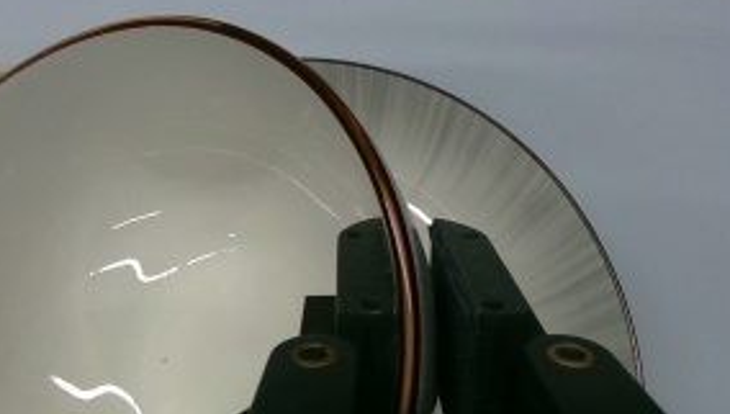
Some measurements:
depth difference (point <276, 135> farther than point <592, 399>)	77mm.
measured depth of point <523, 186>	150mm.
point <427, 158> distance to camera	166mm.
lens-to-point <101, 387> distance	158mm.
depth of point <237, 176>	151mm.
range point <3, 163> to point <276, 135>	71mm.
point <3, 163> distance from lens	141mm.
